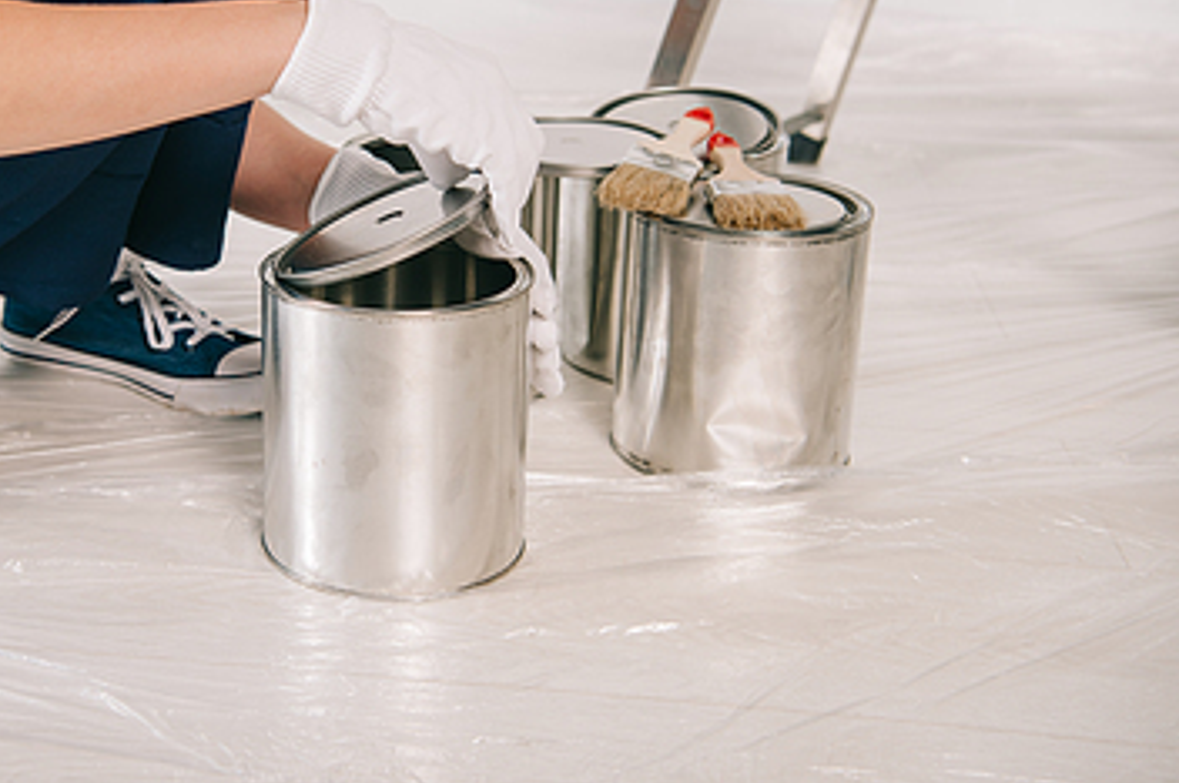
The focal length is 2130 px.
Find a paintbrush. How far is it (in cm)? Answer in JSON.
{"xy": [661, 168], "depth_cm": 149.1}
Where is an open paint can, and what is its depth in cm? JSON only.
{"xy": [393, 399], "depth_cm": 129.0}
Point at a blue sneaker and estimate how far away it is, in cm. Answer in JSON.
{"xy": [145, 346], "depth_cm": 162.1}
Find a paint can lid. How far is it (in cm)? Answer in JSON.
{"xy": [383, 232], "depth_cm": 137.3}
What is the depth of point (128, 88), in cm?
128.0
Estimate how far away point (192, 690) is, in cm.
124.7
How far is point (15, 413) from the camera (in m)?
1.594
